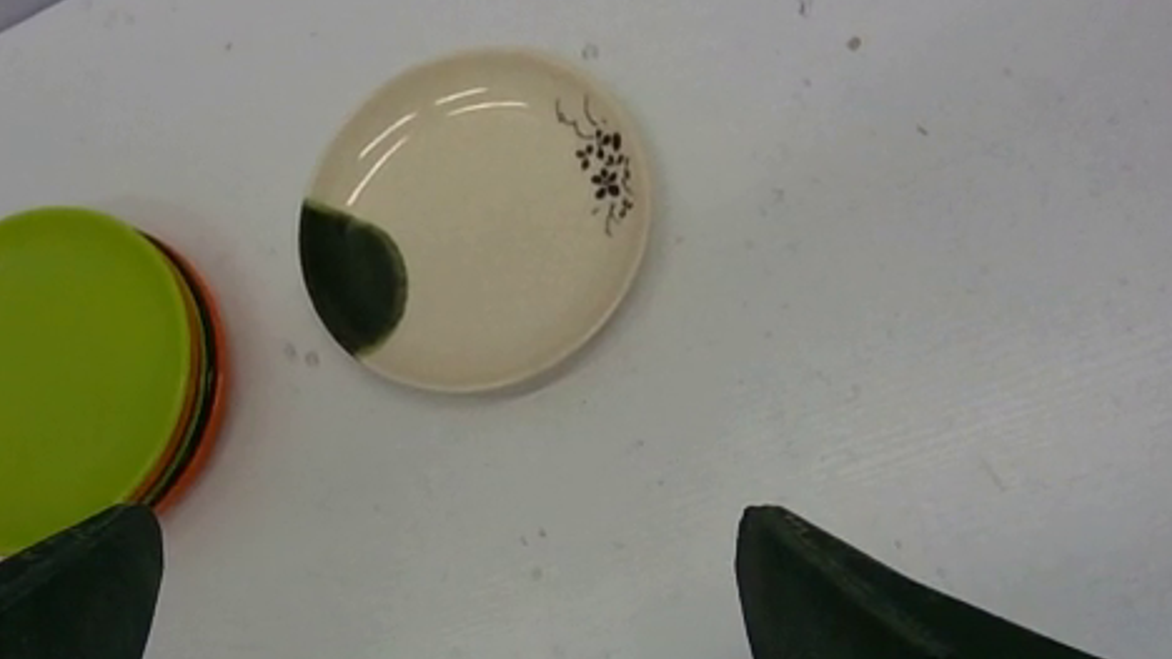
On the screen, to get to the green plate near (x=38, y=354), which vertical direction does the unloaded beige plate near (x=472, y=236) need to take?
down
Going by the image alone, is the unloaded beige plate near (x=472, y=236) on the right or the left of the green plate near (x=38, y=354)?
right
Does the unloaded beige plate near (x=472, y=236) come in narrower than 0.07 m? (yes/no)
no
